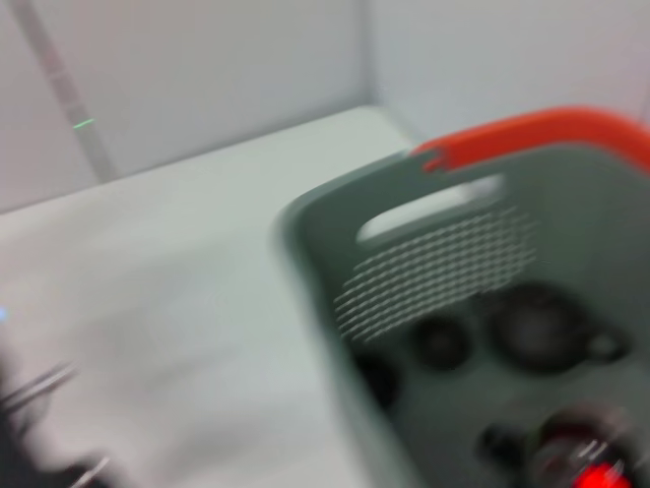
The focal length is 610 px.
How far into the scene is the spot at pixel (464, 344), counting from the camera? Answer in mm. Just the number.
507
What is the Euclidean distance between the spot at pixel (473, 278) and the spot at pixel (470, 276)? Answer in mm. Just the number.
5
How far does the camera sit from the spot at pixel (273, 51)? Answer in mm. Just the number.
721
Roughly how far is the spot at pixel (464, 344) from the spot at pixel (116, 471) in the actual scene? Answer in mm. Just the number.
290
which one closer to camera, the spot at pixel (473, 278) or the spot at pixel (41, 84)?
spot at pixel (473, 278)
What's the z-distance of the spot at pixel (116, 471) from the camera? Answer in mm. Just the number.
474
